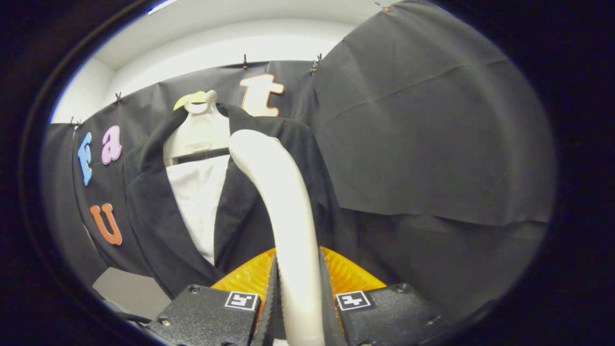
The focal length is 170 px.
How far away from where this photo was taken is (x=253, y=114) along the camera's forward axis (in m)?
0.707

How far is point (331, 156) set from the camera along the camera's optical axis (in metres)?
0.677

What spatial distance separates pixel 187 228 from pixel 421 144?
0.506 meters

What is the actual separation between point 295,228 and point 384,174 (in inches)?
16.14

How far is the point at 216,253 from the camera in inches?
8.22

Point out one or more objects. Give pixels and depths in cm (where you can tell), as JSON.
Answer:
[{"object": "pale hanger", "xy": [197, 128]}, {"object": "garment steamer", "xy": [284, 214], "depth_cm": 11.3}, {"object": "dark jacket", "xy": [168, 225], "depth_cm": 18.2}, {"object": "white shirt", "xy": [197, 203], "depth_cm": 22.4}]

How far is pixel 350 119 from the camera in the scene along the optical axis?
55.4 cm

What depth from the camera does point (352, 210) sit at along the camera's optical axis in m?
0.611

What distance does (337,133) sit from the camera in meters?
0.629

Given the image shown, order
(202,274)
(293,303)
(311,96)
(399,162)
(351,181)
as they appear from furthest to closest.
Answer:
(311,96), (351,181), (399,162), (202,274), (293,303)

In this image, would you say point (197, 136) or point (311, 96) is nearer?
point (197, 136)

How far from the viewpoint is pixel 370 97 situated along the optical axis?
1.491 ft

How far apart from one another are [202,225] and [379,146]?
0.474 metres

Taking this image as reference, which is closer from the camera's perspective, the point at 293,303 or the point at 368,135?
the point at 293,303

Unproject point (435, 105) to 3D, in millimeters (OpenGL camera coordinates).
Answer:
(290, 178, -278)

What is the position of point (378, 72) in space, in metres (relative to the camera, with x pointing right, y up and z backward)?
(0.213, 0.346, -0.398)

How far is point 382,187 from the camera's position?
45.8cm

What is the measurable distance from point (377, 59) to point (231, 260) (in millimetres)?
666
